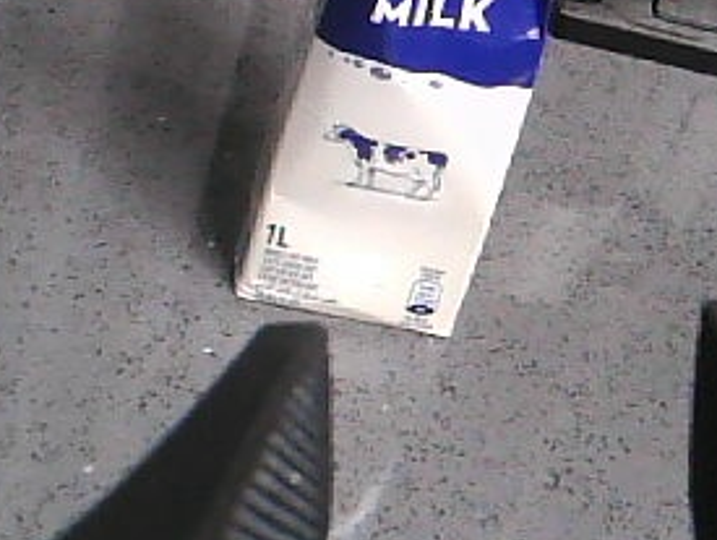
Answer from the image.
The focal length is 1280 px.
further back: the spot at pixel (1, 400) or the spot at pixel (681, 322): the spot at pixel (681, 322)
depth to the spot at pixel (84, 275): 429 millimetres
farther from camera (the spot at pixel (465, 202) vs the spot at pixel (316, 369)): the spot at pixel (465, 202)
